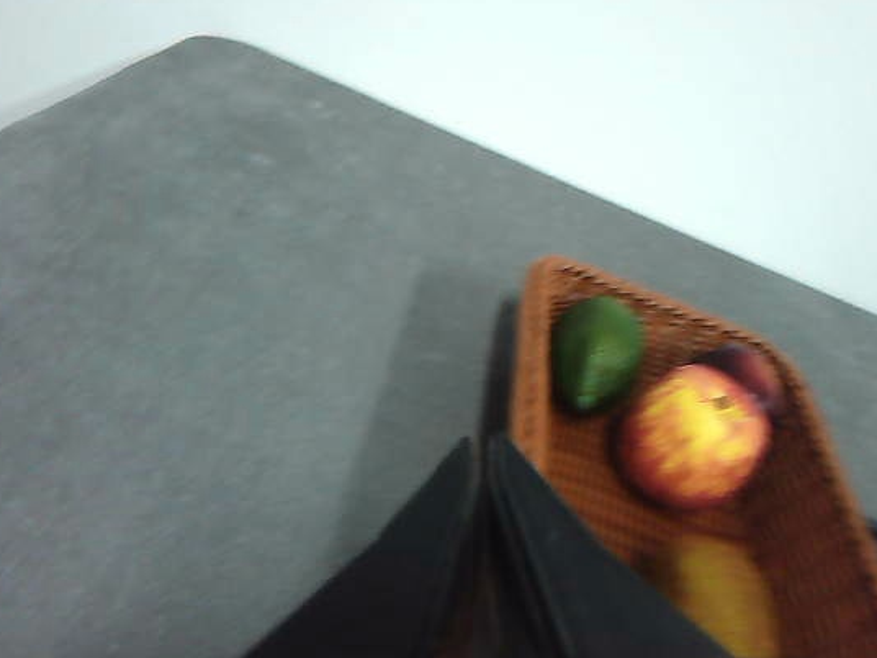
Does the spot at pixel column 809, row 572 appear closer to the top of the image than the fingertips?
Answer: No.
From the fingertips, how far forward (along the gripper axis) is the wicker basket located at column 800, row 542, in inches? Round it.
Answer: The wicker basket located at column 800, row 542 is 8 in ahead.
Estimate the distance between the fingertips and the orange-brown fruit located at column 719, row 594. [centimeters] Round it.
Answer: It's 23 cm.
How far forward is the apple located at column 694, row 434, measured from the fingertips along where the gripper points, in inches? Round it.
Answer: Around 8 in forward.
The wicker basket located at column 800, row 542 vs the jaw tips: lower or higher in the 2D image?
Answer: In the 2D image, the wicker basket located at column 800, row 542 appears lower than the jaw tips.
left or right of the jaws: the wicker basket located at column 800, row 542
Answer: For the wicker basket located at column 800, row 542, it's right.
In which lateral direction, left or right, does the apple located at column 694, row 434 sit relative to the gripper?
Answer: right
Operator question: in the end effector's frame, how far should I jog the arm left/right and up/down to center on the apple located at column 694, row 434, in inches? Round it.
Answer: The sideways and vertical offset from the gripper's axis to the apple located at column 694, row 434 is 4 in right and 5 in down.
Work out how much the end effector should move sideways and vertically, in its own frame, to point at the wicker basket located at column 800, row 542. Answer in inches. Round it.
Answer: It's 6 in right and 8 in down in the gripper's frame.
